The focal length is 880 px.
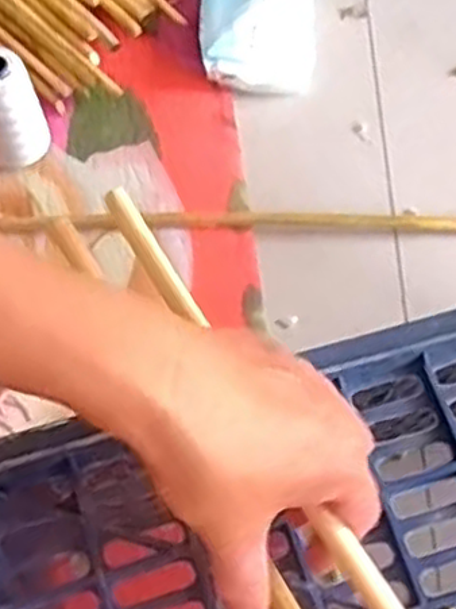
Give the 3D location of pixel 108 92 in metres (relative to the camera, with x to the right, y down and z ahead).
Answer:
(-0.109, -0.193, 0.803)

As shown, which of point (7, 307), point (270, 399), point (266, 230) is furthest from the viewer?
point (266, 230)

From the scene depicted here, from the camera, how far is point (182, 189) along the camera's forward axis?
773 mm

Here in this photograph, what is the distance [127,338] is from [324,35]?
2.126 ft

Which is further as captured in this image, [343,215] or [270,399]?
[343,215]

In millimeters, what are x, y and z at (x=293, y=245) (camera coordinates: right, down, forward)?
(57, -52, 764)

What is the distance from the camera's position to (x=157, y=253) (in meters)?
0.399

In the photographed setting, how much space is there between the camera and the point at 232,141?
805 mm

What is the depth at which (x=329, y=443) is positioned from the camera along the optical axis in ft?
1.036

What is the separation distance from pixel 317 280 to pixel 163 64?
249mm

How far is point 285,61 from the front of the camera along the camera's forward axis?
821 millimetres

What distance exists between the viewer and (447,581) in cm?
40.0

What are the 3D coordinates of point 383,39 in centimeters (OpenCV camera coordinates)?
(15.2, -25.8, 85.7)

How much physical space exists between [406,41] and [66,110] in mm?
336

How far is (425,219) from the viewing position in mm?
775

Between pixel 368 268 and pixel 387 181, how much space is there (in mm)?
91

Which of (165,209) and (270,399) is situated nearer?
(270,399)

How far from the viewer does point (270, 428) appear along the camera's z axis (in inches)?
11.76

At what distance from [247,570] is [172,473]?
2.47 inches

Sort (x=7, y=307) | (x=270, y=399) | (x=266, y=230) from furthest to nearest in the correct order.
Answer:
(x=266, y=230) → (x=270, y=399) → (x=7, y=307)

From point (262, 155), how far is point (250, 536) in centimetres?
53.4

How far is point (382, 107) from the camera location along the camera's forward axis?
0.830 meters

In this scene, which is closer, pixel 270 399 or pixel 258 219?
pixel 270 399
